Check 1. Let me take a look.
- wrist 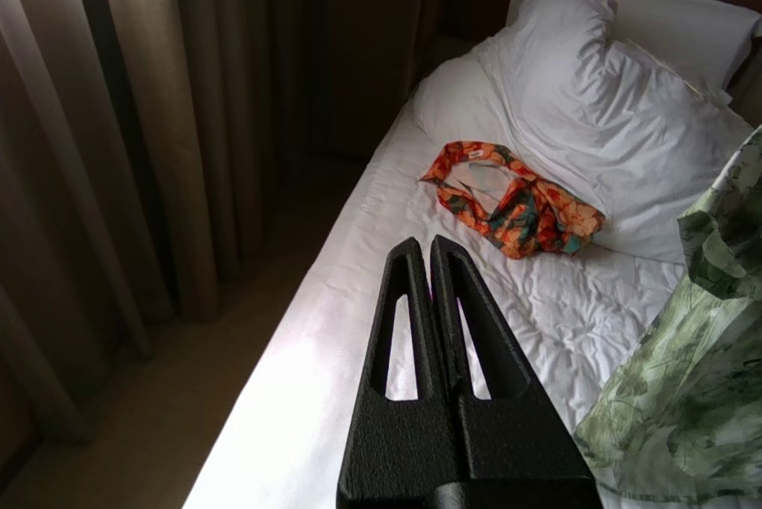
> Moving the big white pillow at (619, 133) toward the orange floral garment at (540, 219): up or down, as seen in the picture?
down
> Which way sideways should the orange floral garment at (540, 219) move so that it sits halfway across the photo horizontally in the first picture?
left
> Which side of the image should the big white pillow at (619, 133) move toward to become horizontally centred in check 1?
left
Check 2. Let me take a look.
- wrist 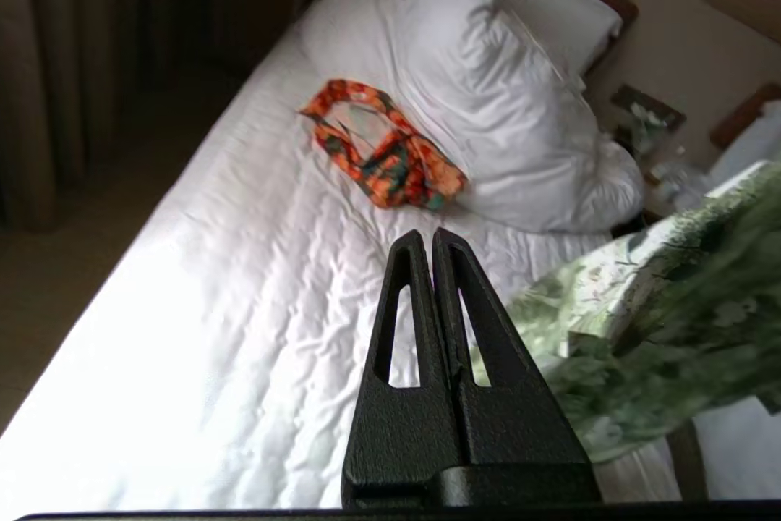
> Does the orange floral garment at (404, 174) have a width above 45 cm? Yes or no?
no
